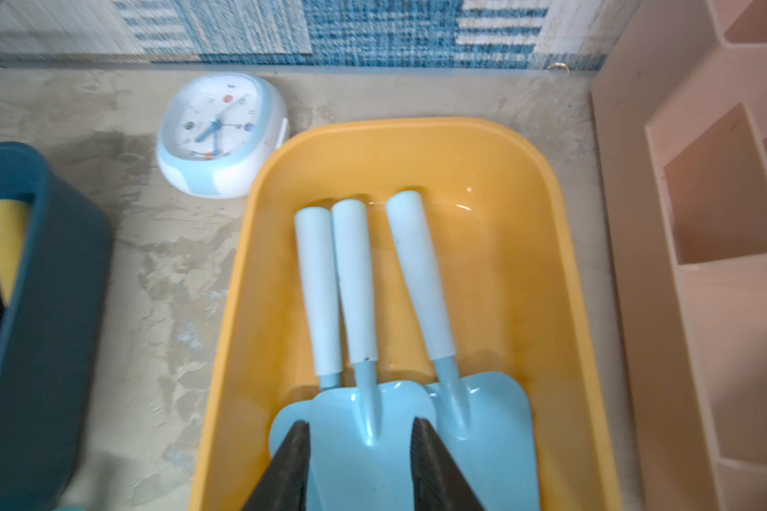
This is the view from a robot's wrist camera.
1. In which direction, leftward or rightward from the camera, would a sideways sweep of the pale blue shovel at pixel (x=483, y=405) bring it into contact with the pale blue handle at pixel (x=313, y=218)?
Leftward.
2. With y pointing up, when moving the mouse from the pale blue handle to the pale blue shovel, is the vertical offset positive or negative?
Negative.
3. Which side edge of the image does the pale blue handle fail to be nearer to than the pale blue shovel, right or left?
Right.
